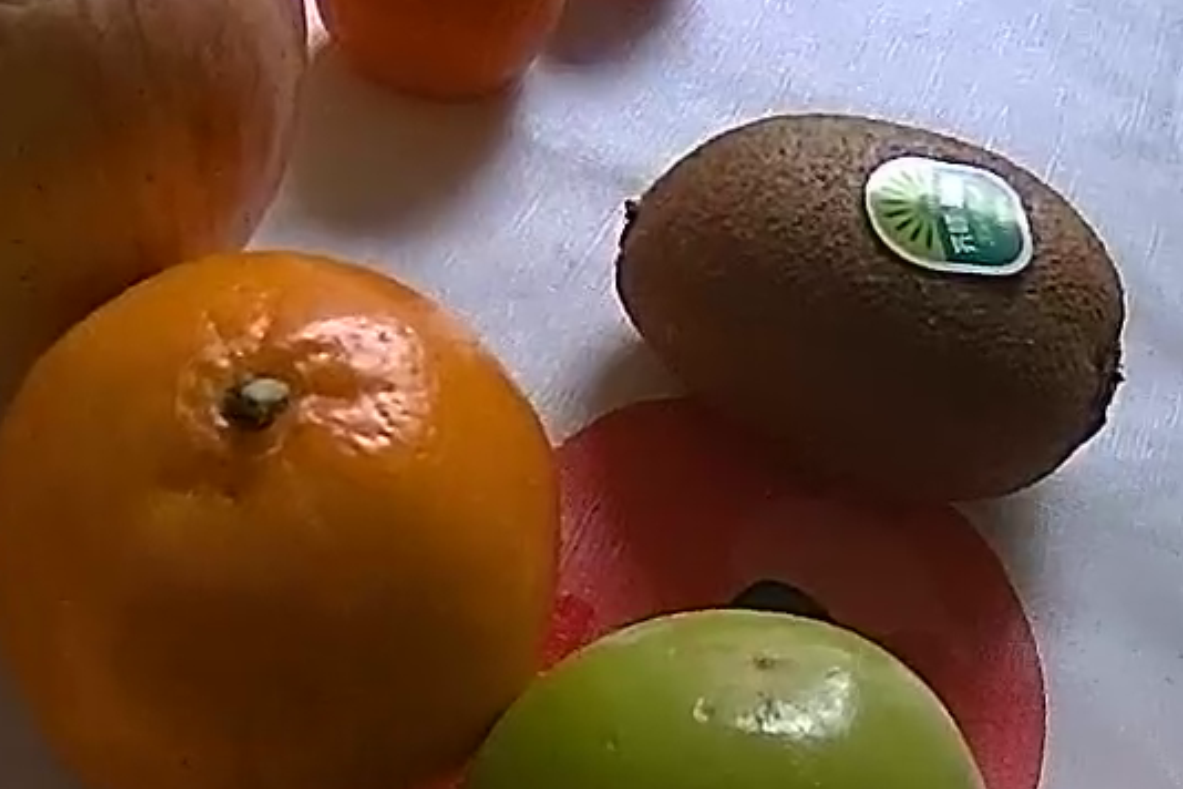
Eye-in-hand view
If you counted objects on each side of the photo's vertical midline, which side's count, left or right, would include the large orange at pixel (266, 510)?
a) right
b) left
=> b
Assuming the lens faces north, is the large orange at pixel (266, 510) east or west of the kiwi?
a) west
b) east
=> a
